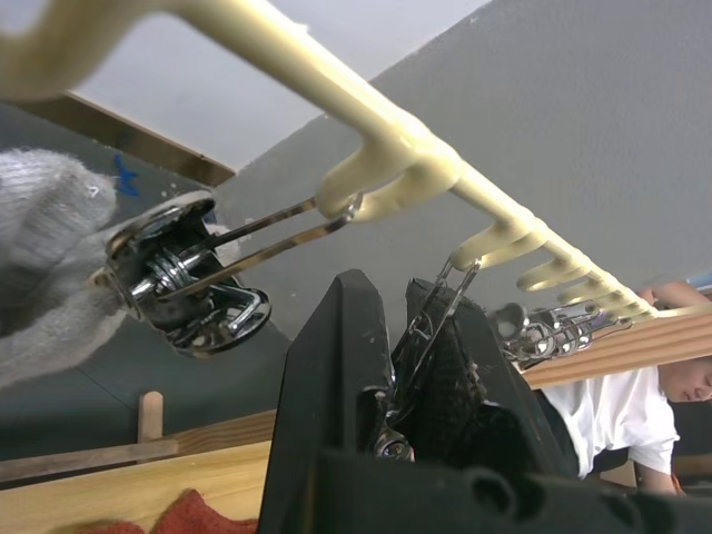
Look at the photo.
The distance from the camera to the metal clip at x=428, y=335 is 0.079 m.
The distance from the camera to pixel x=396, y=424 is 0.079 m.
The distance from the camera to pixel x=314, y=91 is 0.067 m.
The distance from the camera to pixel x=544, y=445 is 0.061 m.
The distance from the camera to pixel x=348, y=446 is 0.062 m.
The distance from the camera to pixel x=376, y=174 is 0.078 m.
